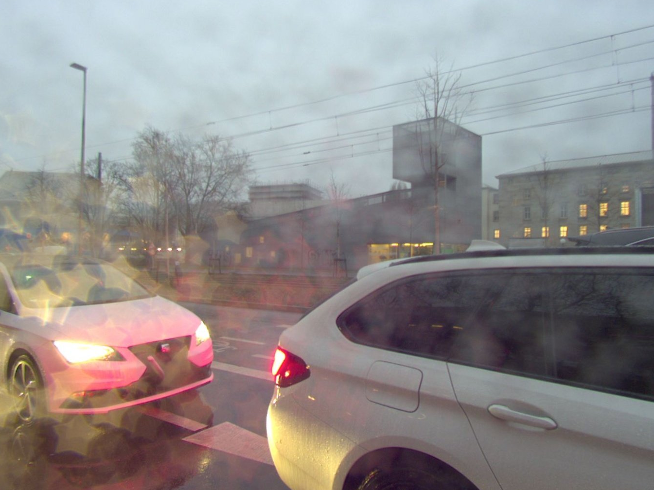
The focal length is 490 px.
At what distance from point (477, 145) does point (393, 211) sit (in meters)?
11.6

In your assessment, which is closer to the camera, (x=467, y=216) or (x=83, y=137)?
(x=83, y=137)

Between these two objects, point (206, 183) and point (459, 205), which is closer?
point (459, 205)

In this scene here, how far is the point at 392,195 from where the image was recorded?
1797 inches

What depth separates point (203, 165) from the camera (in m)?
71.9

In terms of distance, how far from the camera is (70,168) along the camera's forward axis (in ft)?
231

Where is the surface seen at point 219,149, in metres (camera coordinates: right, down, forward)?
(-17.79, -15.33, 78.94)

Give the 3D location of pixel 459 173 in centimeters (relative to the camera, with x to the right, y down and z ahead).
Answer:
(1237, -654, 4628)

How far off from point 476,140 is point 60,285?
4851cm

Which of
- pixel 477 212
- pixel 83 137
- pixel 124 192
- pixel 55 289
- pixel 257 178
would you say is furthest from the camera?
pixel 257 178

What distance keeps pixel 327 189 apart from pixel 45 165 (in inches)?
562

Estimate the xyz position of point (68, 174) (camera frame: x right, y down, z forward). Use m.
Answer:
(-38.82, -10.36, 70.78)

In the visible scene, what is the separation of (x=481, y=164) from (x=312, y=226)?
18242mm

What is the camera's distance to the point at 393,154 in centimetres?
4582

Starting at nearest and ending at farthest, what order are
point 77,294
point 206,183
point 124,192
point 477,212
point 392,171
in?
point 77,294 → point 392,171 → point 477,212 → point 124,192 → point 206,183

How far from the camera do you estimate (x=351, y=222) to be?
48.8m

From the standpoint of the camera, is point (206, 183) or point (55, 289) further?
point (206, 183)

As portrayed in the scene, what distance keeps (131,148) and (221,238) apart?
1023 inches

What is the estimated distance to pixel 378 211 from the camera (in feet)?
153

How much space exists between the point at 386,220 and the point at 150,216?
30.9m

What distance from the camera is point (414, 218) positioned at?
4434 centimetres

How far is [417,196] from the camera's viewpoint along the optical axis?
1737 inches

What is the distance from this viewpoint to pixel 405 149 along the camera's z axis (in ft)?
148
